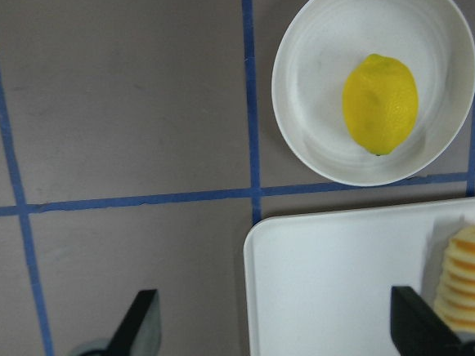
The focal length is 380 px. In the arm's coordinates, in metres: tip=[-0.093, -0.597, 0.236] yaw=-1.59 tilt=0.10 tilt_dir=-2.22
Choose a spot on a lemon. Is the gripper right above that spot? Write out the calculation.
Lemon: at (379, 92)
Spot straight below the gripper: (237, 177)
Gap right in the image ≈ 0.117 m
Gap up in the image ≈ 0.082 m
Image right, in the arm's axes = (cos(yaw), sin(yaw)) = (cos(-1.59), sin(-1.59)) = (-0.019, -1.000)
Image up, in the arm's axes = (-sin(yaw), cos(yaw)) = (1.000, -0.019)
Move = gap right × image right + gap up × image up = 0.117 × (-0.019, -1.000) + 0.082 × (1.000, -0.019) = (0.080, -0.119) m
Target = tip + move = (-0.093, -0.597) + (0.080, -0.119) = (-0.013, -0.716) m
Distance to move = √(0.080² + (-0.119)²) = 0.143 m
Lined up (within 0.02 m)? 0.143 ≥ 0.02, so no
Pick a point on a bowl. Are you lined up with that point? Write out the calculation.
Bowl: at (392, 13)
Spot straight below the gripper: (237, 177)
Gap right in the image ≈ 0.152 m
Gap up in the image ≈ 0.157 m
Image right, in the arm's axes = (cos(yaw), sin(yaw)) = (cos(-1.59), sin(-1.59)) = (-0.019, -1.000)
Image up, in the arm's axes = (-sin(yaw), cos(yaw)) = (1.000, -0.019)
Move = gap right × image right + gap up × image up = 0.152 × (-0.019, -1.000) + 0.157 × (1.000, -0.019) = (0.154, -0.155) m
Target = tip + move = (-0.093, -0.597) + (0.154, -0.155) = (0.061, -0.752) m
Distance to move = √(0.154² + (-0.155)²) = 0.218 m
Lined up (within 0.02 m)? 0.218 ≥ 0.02, so no
